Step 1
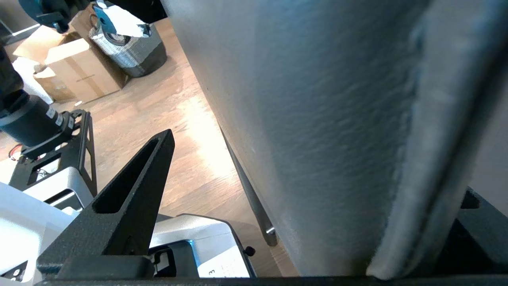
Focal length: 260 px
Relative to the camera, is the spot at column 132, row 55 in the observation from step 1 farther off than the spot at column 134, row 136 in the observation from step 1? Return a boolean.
true

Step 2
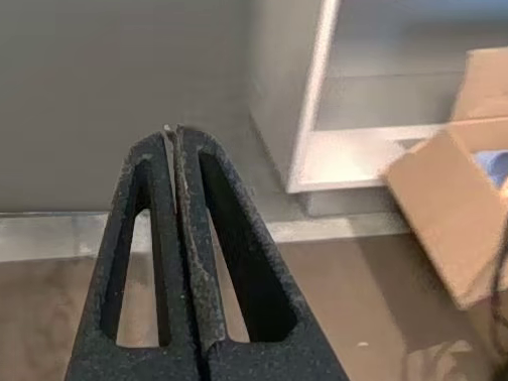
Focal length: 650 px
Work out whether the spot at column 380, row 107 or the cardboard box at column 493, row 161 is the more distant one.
The farther one is the spot at column 380, row 107.

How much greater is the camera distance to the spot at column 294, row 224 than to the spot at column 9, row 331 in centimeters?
Something like 26 centimeters.

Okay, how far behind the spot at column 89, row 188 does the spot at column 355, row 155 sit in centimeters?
80 centimeters more distance.

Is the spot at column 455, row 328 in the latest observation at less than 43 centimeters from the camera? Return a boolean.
false

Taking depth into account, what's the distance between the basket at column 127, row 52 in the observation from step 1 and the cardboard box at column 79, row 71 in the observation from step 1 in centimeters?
My estimate is 31 centimeters.

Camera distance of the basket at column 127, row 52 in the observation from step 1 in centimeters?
It's about 161 centimeters away.

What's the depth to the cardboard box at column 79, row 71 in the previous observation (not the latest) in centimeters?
Roughly 157 centimeters.

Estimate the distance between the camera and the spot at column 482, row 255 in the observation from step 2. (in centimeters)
Somewhere near 92 centimeters.

